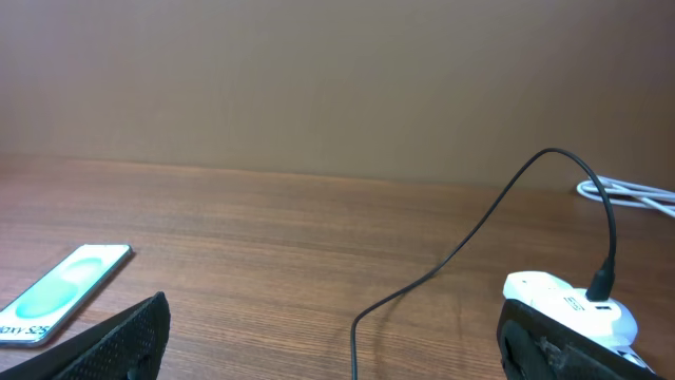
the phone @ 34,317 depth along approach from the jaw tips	166 millimetres
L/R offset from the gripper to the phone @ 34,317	left: 283 millimetres
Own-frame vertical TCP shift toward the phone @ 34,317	down
